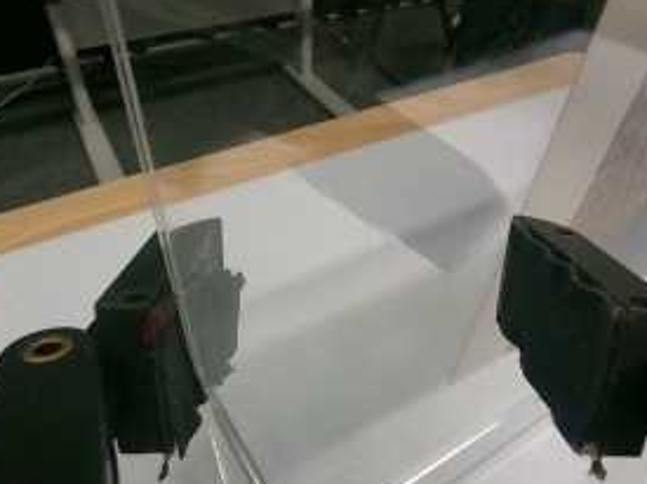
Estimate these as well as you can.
what is distance of point (99, 144) to the camera
Use cm.
147.6
When you look at this picture and think about how far things are from the camera, which would you say is nearer, point (92, 278) or point (116, 125)?
point (92, 278)
How far are point (128, 151) and point (563, 466) from each other, in cm?
148.3
how far away is point (563, 466) from the camera in this shot
Use cm.
20.6
What is the depth value of point (85, 245), in cm?
29.3
